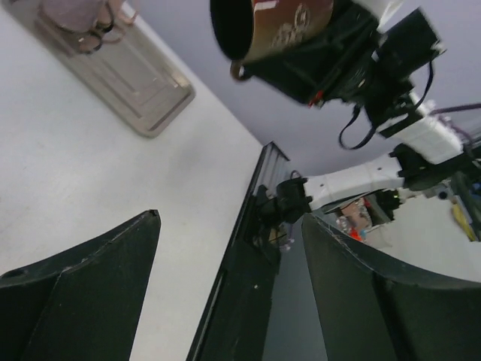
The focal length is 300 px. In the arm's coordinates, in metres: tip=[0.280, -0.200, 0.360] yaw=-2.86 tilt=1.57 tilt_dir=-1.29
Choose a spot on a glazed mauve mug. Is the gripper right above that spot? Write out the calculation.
Glazed mauve mug: at (246, 29)
Going straight down, the gripper lands at: (37, 331)
Error right in the picture ≈ -0.009 m (measured in the arm's xy plane; from this camera angle, the point appears right of the landing spot)
Error up in the picture ≈ 0.163 m
Picture right, in the arm's axes = (cos(yaw), sin(yaw)) = (cos(-2.86), sin(-2.86)) = (-0.961, -0.278)
Picture up, in the arm's axes = (-sin(yaw), cos(yaw)) = (0.278, -0.961)
Move = error right × picture right + error up × picture up = -0.009 × (-0.961, -0.278) + 0.163 × (0.278, -0.961) = (0.054, -0.154) m
Target = tip + move = (0.280, -0.200) + (0.054, -0.154) = (0.334, -0.354) m
Distance to move = √(0.054² + (-0.154)²) = 0.163 m
Lined up (within 0.02 m)? 0.163 ≥ 0.02, so no
